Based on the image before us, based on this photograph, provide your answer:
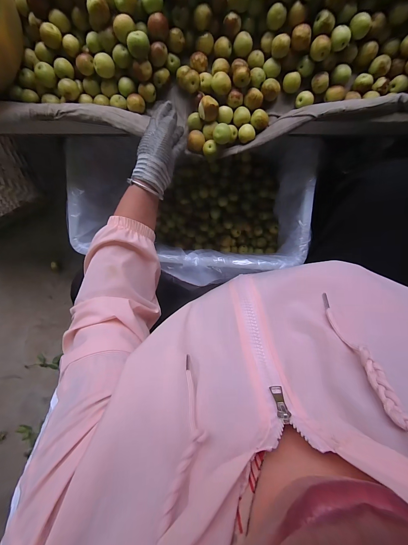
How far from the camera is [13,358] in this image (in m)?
1.050

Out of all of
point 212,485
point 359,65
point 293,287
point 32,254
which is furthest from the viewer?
point 32,254

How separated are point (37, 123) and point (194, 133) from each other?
0.287 meters

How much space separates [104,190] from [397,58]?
687 millimetres

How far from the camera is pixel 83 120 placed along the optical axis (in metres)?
0.449

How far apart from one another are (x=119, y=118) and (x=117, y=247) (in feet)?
0.857

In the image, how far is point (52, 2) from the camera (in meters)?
0.421

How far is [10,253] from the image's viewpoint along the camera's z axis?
3.102 ft

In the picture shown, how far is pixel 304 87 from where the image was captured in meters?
0.472

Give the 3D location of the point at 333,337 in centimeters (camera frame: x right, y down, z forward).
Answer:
(11.7, 5.9, 22.3)

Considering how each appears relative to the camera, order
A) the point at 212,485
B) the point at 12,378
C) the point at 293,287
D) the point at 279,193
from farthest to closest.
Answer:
the point at 12,378, the point at 279,193, the point at 293,287, the point at 212,485

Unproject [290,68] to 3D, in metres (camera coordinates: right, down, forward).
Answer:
(0.160, -0.376, 0.455)

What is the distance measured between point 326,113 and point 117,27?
0.380m

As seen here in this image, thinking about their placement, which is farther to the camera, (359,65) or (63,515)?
(359,65)

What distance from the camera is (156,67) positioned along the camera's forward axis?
45.2cm

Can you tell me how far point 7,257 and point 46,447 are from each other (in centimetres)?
99.9

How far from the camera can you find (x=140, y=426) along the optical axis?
192 millimetres

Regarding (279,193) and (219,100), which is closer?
(219,100)

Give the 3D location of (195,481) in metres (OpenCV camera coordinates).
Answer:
(-0.005, 0.130, 0.154)

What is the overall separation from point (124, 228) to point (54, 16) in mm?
414

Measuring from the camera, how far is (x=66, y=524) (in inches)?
5.93

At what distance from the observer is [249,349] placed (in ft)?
0.773
